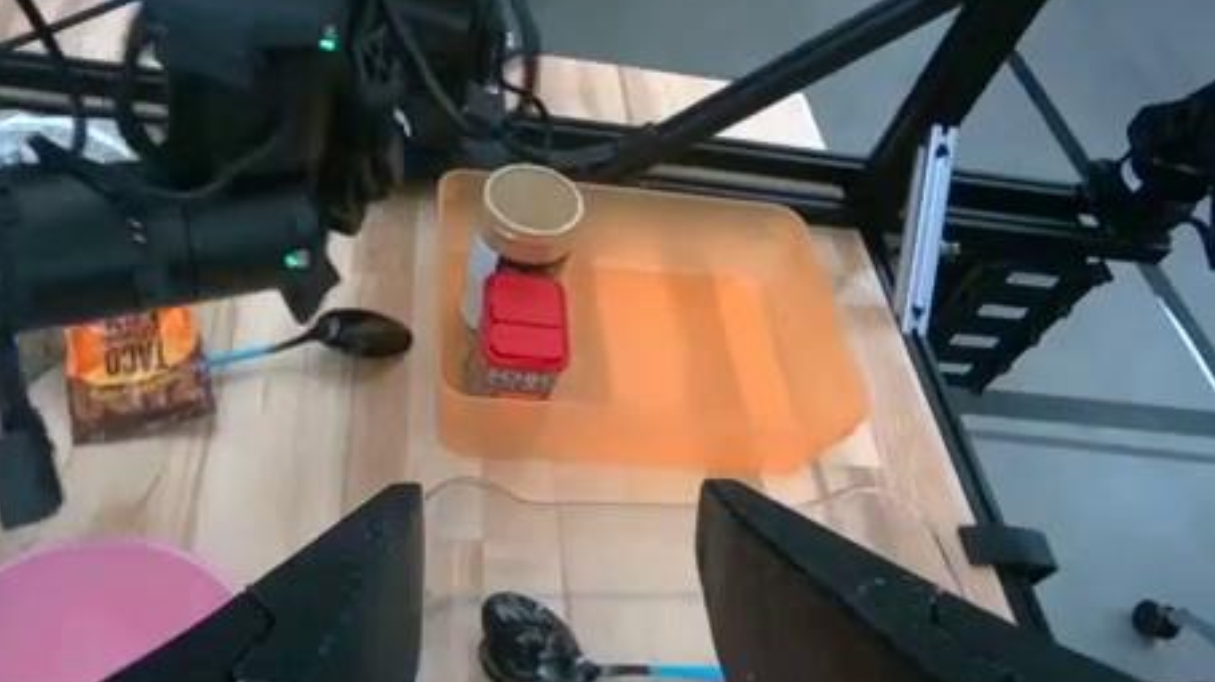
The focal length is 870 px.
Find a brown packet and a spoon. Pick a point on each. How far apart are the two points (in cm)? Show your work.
Brown packet: at (129, 373), depth ≈ 49.5 cm
Spoon: at (341, 338), depth ≈ 53.7 cm
Difference in the image plane ≈ 11.6 cm
Depth difference = 53.7 - 49.5 = 4.2 cm
Distance = sqrt(difference in the image plane^2 + depth difference^2) = sqrt(11.6^2 + 4.2^2) = 12.3 cm
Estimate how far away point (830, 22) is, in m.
2.590
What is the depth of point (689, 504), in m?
0.523
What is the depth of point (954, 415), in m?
0.604
